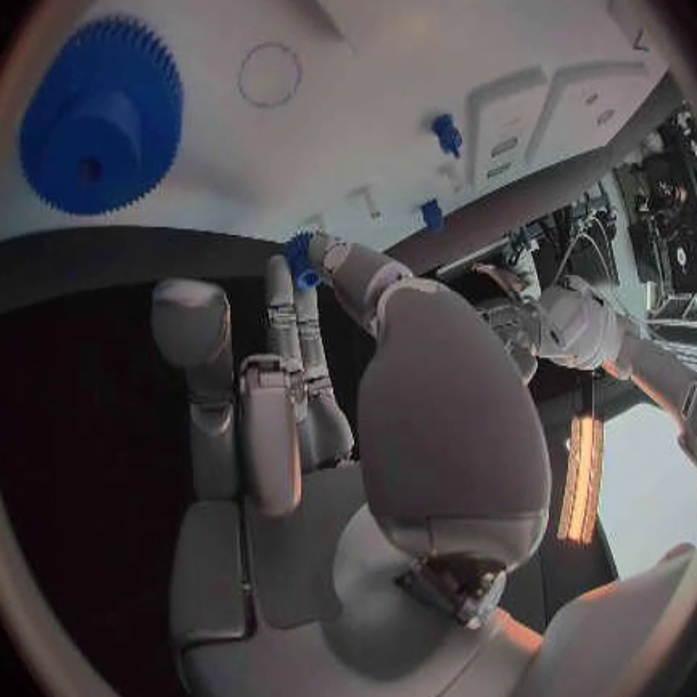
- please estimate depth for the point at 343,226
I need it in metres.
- 0.193 metres
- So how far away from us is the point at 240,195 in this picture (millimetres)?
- 105 millimetres
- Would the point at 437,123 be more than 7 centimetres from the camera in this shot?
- yes
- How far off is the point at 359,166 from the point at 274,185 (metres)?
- 0.055 metres
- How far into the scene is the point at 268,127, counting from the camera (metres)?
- 0.073 metres
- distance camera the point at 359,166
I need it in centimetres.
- 12.2 centimetres
